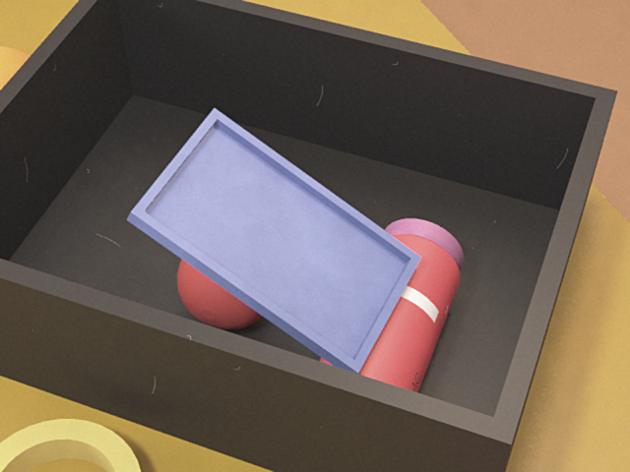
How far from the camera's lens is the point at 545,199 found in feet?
2.717

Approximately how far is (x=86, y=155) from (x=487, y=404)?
0.380 metres

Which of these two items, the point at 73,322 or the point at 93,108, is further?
the point at 93,108

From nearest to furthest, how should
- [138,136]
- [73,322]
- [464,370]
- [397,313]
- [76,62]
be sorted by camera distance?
1. [73,322]
2. [397,313]
3. [464,370]
4. [76,62]
5. [138,136]

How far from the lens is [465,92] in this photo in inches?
30.78

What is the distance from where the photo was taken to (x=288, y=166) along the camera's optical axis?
69.1cm

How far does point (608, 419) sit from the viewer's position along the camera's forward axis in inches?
28.02

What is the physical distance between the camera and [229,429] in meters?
0.665

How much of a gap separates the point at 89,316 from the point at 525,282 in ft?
1.068

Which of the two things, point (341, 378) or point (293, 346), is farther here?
point (293, 346)

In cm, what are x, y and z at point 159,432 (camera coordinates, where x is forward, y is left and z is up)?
(70.4, 10.2, -12.9)

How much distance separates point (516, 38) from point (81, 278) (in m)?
1.589

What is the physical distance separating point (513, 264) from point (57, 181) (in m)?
0.354

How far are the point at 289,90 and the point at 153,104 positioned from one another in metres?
0.134

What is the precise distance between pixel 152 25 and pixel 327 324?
0.323 meters

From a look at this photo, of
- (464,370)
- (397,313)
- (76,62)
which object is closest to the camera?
(397,313)

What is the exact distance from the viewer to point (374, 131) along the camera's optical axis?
843 mm

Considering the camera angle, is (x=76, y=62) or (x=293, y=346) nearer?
(x=293, y=346)

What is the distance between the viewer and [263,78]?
33.33 inches

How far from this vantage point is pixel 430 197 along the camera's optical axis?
0.840 meters

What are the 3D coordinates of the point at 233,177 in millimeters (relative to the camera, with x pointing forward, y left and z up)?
(679, 51, 37)

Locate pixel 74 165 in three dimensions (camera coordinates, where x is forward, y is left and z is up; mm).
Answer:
(852, 191, 56)

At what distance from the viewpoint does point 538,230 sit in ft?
2.682
